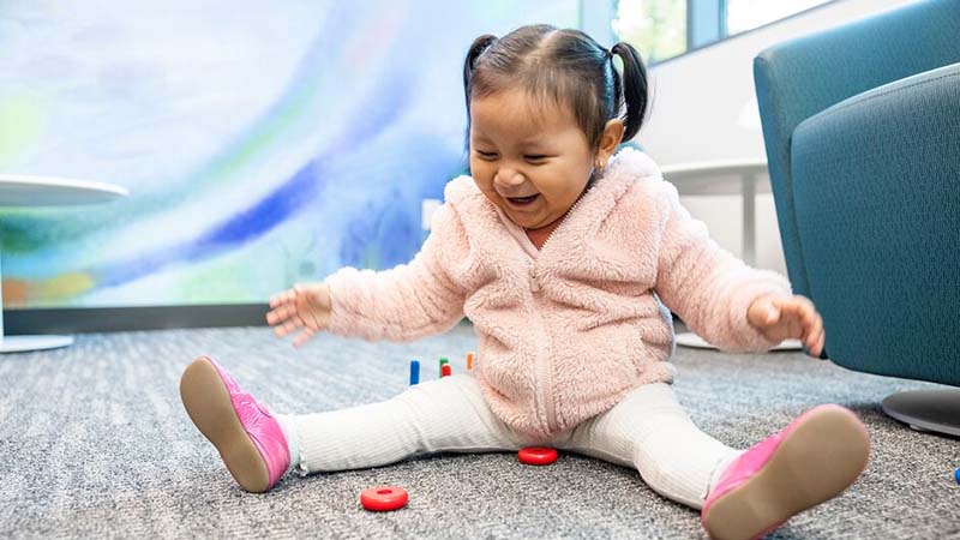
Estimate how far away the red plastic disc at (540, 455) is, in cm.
72.4
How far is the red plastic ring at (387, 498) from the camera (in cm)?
58.3
